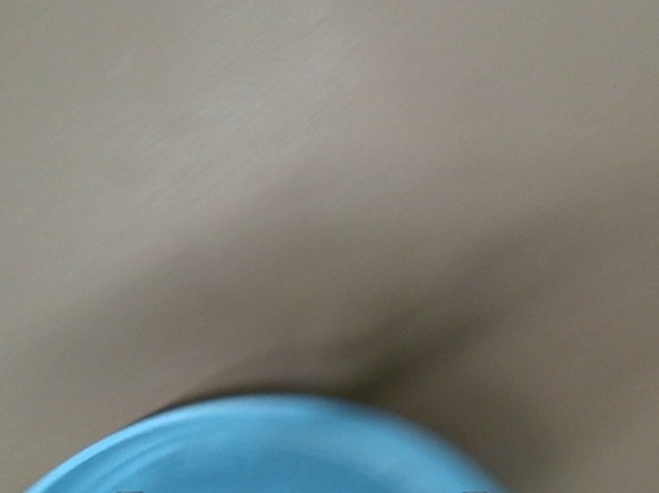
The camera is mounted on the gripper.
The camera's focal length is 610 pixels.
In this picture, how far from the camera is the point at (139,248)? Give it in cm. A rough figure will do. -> The camera is 20 centimetres from the point at (139,248).
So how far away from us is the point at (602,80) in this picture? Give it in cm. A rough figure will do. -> Estimated at 21 centimetres.
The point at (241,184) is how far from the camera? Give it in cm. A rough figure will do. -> About 20 centimetres.
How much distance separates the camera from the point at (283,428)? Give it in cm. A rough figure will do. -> Roughly 19 centimetres.
